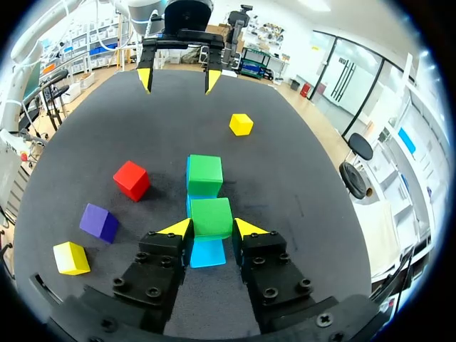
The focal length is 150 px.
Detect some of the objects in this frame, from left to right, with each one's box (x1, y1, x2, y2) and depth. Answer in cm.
- purple cube: [80, 203, 118, 244]; 10.3 cm
- red cube: [113, 161, 150, 202]; 14.3 cm
- blue cube: [190, 239, 226, 268]; 11.4 cm
- yellow cube: [229, 113, 254, 136]; 25.8 cm
- red bin: [300, 83, 311, 98]; 350.1 cm

